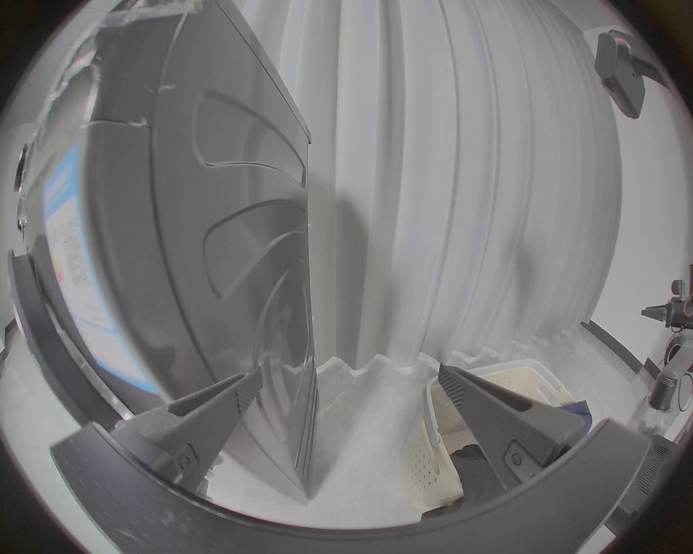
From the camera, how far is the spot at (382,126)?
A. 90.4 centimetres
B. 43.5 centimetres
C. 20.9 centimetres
B. 43.5 centimetres
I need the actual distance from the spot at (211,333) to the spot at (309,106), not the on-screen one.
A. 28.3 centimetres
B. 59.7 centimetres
B. 59.7 centimetres
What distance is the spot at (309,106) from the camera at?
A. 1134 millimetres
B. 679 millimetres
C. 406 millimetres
C. 406 millimetres
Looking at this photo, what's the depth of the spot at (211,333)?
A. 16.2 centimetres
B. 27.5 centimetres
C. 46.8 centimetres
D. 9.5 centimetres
D. 9.5 centimetres
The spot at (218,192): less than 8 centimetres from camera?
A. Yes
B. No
B. No
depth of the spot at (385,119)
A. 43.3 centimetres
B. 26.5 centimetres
A. 43.3 centimetres
